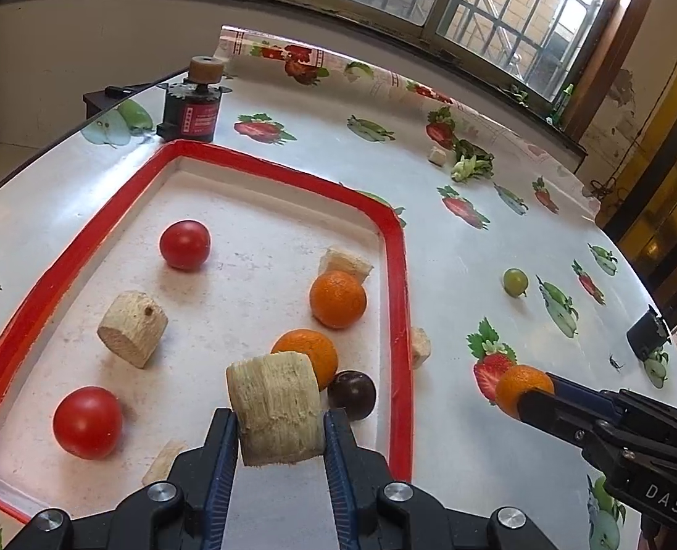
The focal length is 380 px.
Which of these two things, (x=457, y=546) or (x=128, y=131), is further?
(x=128, y=131)

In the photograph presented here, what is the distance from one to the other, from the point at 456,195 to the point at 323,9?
3.683 feet

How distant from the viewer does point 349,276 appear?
242mm

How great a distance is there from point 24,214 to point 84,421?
0.593 feet

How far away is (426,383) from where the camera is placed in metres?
0.24

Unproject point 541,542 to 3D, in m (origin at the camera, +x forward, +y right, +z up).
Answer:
(0.054, 0.044, -0.050)

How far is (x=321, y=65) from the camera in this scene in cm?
52.1

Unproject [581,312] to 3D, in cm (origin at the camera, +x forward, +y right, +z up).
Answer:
(43.6, 33.1, -3.8)

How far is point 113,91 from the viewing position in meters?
0.99

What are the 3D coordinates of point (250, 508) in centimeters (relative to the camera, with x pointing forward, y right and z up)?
(14.6, -3.8, -10.7)

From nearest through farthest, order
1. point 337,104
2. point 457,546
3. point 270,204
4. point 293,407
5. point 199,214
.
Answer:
point 457,546, point 293,407, point 199,214, point 270,204, point 337,104

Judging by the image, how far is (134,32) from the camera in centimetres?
110.9

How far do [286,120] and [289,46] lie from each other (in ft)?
0.48

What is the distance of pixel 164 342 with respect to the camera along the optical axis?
0.19 meters

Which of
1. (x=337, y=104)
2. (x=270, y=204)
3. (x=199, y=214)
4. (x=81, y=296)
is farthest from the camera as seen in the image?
(x=337, y=104)

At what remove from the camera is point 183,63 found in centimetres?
122.0

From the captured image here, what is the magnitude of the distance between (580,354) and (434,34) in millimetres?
1301

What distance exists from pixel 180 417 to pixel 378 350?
0.441 ft

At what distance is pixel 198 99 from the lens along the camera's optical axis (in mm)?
321

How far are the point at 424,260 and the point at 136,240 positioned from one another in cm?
24.6

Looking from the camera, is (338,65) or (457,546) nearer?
(457,546)

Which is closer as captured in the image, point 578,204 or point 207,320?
point 207,320

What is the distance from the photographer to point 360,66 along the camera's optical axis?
0.54 meters
